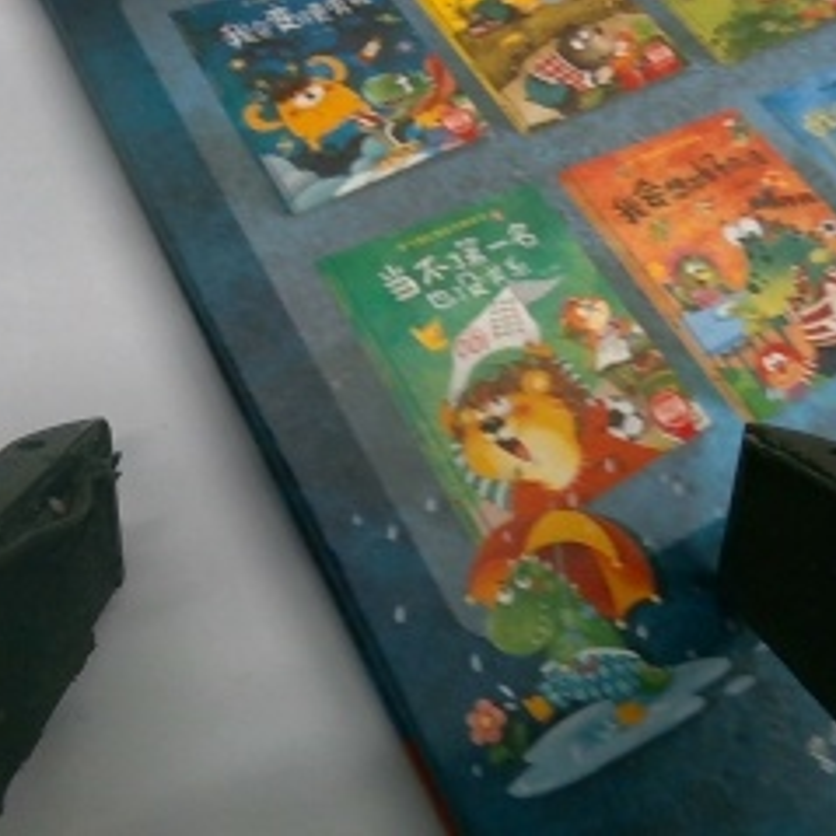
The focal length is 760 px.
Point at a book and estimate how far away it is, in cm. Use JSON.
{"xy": [557, 54], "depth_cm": 14.9}
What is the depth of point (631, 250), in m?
0.131
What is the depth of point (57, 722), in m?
0.090
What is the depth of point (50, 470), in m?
0.076
